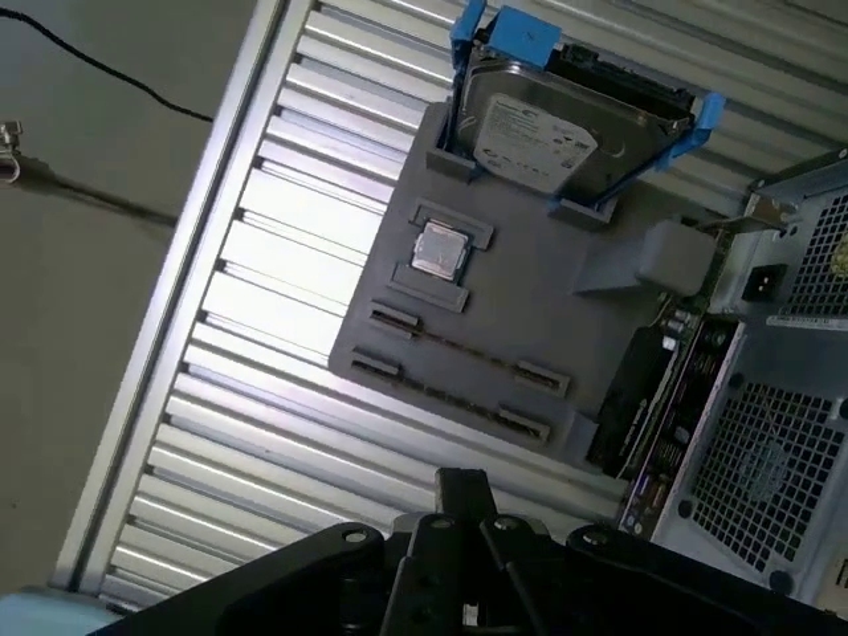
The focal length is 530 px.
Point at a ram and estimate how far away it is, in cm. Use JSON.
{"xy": [659, 391], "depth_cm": 29.8}
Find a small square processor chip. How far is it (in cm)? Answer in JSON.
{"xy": [440, 249], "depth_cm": 35.5}
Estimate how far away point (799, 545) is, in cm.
22.5
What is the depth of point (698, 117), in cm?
21.4
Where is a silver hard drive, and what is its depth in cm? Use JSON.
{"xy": [565, 134], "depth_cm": 26.1}
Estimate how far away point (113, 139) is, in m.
1.101
